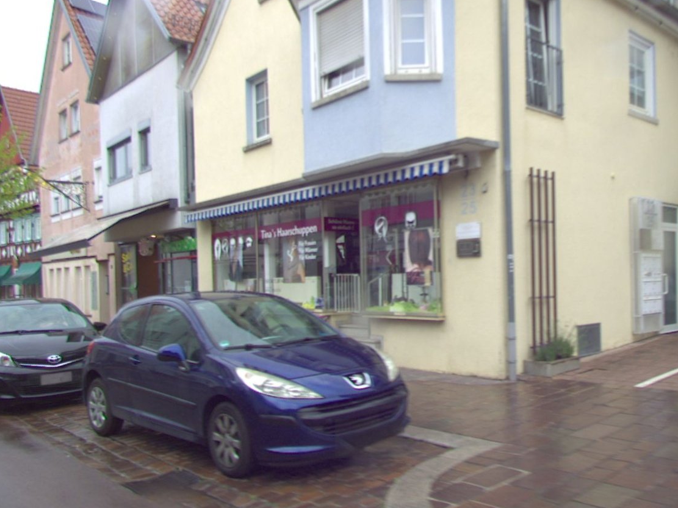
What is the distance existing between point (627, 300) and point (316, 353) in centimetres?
719

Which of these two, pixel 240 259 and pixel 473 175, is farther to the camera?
pixel 240 259

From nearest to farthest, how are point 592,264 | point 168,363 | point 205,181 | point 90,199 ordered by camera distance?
1. point 168,363
2. point 592,264
3. point 205,181
4. point 90,199

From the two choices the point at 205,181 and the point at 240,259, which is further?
the point at 205,181

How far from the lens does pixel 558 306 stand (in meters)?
8.89

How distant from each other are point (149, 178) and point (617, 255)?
44.4 ft

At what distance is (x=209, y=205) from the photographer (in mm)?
14350

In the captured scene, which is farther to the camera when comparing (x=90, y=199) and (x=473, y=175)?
(x=90, y=199)

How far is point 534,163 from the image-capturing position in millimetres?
8774

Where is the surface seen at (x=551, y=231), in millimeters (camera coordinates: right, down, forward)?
(3172, -334, 8757)

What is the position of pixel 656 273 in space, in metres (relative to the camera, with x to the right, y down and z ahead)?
(5.83, 0.34, 10.52)

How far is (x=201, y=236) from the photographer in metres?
15.9

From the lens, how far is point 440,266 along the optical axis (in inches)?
355

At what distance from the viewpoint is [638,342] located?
10.3 metres

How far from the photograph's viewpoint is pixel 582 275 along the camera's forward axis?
939cm

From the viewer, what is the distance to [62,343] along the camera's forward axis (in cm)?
884

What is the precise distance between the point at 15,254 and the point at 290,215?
29.1 m

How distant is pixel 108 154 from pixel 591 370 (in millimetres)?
17955

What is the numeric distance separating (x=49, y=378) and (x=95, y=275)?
17174 mm

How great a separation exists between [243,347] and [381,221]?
520 centimetres

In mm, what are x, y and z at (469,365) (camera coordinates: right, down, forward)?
(1926, 1597, 8751)

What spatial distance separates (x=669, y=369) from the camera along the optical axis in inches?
317

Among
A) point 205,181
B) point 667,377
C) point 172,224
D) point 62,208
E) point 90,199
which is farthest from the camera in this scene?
point 62,208
